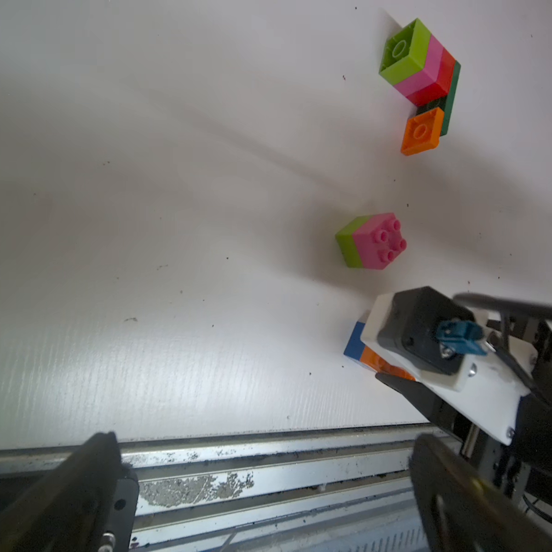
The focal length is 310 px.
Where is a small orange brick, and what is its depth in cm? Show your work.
Location: (424, 125)
Edges: (405, 127), (439, 135)
Span in the image = √((439 - 405)² + (135 - 127)²) = 35 px
Real span ≈ 3.3 cm
Depth = focal length × real span / span in the image = 310 × 3.3 / 35 = 29.2 cm
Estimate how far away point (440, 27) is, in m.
0.311
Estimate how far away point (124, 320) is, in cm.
18.7
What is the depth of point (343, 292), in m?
0.270
